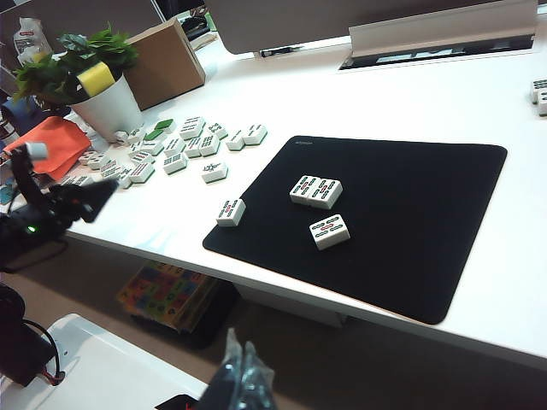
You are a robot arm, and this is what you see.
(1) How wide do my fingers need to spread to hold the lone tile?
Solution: 3.6 cm, roughly.
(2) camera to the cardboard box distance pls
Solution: It's roughly 108.5 cm from the lens.
